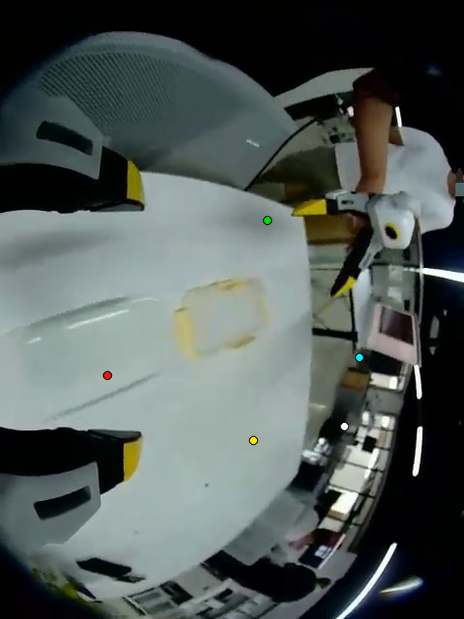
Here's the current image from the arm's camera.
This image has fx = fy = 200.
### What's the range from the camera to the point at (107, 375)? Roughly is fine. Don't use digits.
Twenty-one centimetres.

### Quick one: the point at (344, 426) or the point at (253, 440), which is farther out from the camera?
The point at (344, 426).

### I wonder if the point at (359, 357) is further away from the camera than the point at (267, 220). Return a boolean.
True

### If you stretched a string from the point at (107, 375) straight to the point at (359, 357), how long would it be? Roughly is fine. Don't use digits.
Five hundred sixty centimetres.

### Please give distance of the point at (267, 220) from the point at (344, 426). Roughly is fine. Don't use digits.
Four hundred eighty-four centimetres.

